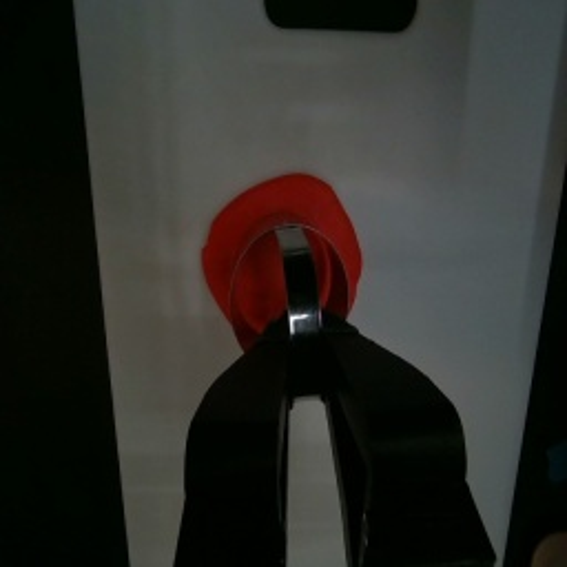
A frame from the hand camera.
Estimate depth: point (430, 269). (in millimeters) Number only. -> 225
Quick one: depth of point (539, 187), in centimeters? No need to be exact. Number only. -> 22
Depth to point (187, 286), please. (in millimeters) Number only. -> 216
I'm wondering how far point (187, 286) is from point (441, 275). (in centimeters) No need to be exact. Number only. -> 16
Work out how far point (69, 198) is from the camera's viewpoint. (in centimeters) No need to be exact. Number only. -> 21
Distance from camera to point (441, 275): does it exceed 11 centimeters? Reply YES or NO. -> YES
